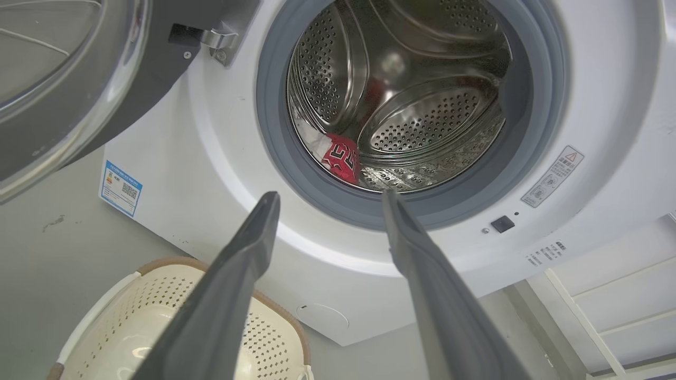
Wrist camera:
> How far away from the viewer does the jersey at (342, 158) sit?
I'd estimate 0.542 m.
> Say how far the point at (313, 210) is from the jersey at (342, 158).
My estimate is 0.168 m.
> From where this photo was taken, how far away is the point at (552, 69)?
Maybe 0.244 m.
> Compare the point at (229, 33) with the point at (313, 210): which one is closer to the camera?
Pretty sure it's the point at (229, 33).
